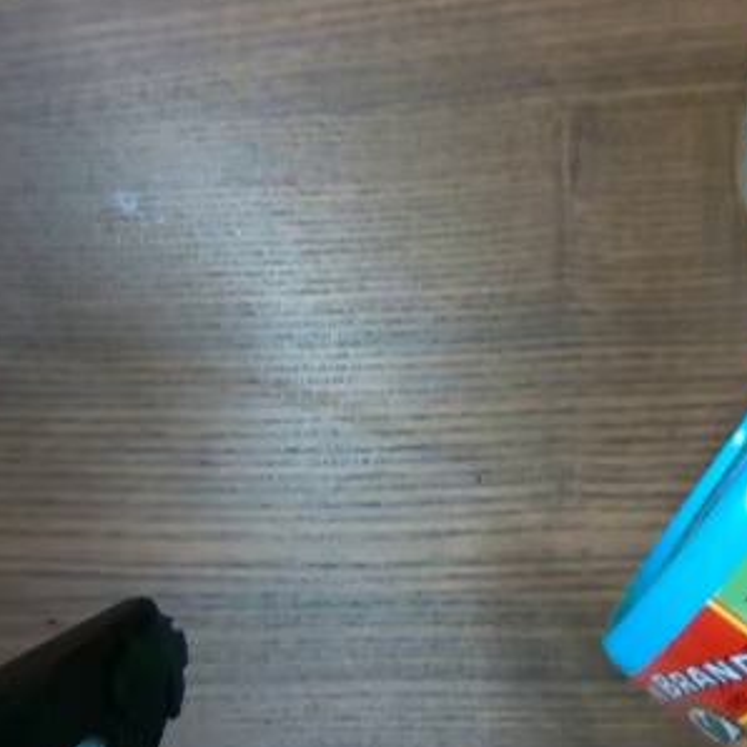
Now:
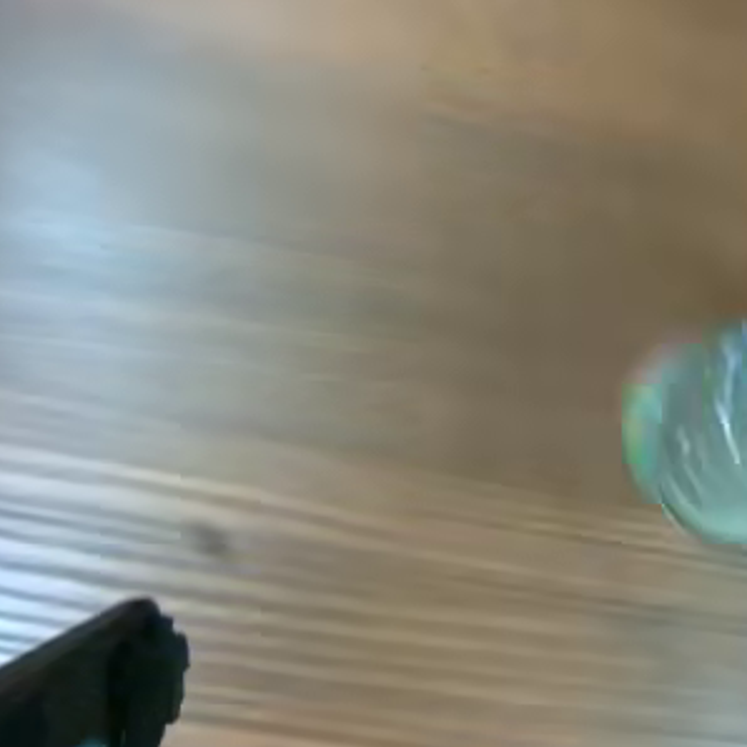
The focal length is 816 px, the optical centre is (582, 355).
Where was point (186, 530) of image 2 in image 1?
out of view
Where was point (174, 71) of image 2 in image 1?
[427, 650]
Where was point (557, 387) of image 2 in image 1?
out of view
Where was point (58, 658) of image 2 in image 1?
on the gripper
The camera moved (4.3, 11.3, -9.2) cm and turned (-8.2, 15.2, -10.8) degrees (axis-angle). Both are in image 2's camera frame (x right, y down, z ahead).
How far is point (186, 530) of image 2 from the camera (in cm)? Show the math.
Match in image 1: out of view, so can't triangulate
Depth ≈ 25.4 cm
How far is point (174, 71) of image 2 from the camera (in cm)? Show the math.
Match in image 1: (427, 650)
Lens distortion: small
Corrected for the turn = (427, 650) rotated by (8.2, -15.2, 10.8) degrees = (150, 489)
Parallax in y = 489 - 71 = 418 px
Pixels from centre = 489 - 355 = 134 px
Depth = (focal length × move down - pixels from centre × move ahead) / parallax = (816 × 11.3 - 134 × (-9.2)) / 418 = (9220.8 - (-1232.8)) / 418 = 10453.6 / 418 = 25.0 cm
